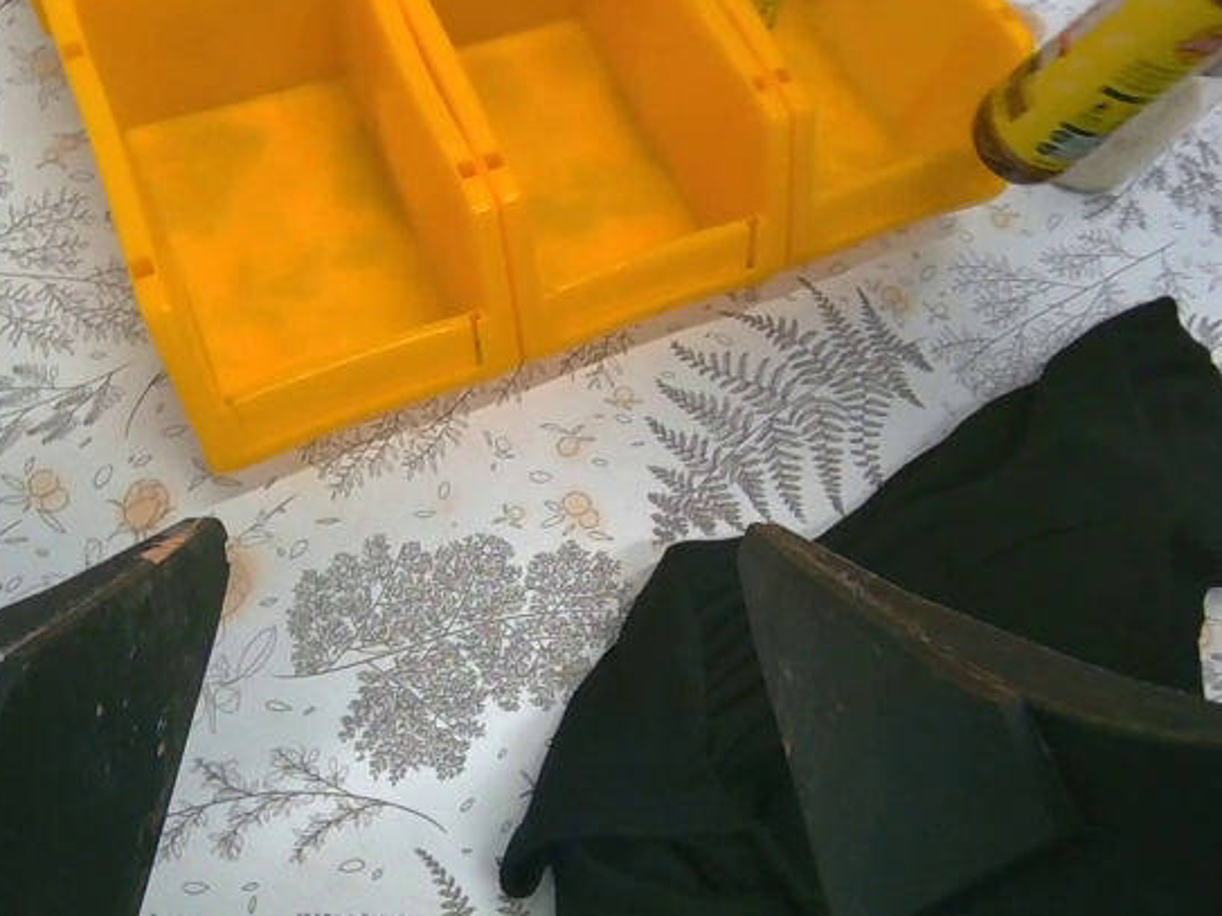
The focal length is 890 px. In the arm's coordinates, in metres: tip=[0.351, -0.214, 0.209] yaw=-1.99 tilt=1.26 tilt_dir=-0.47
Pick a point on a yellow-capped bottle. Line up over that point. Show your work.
Yellow-capped bottle: at (1155, 32)
Where the gripper would land: (413, 674)
Error right in the picture ≈ 0.208 m
Error up in the picture ≈ 0.174 m
Picture right, in the arm's axes = (cos(yaw), sin(yaw)) = (cos(-1.99), sin(-1.99)) = (-0.407, -0.913)
Picture up, in the arm's axes = (-sin(yaw), cos(yaw)) = (0.913, -0.407)
Move = error right × picture right + error up × picture up = 0.208 × (-0.407, -0.913) + 0.174 × (0.913, -0.407) = (0.074, -0.261) m
Goal = tip + move = (0.351, -0.214) + (0.074, -0.261) = (0.425, -0.475) m
Length of the move = √(0.074² + (-0.261)²) = 0.271 m
Lined up before the move (within 0.02 m)? 0.271 ≥ 0.02, so no
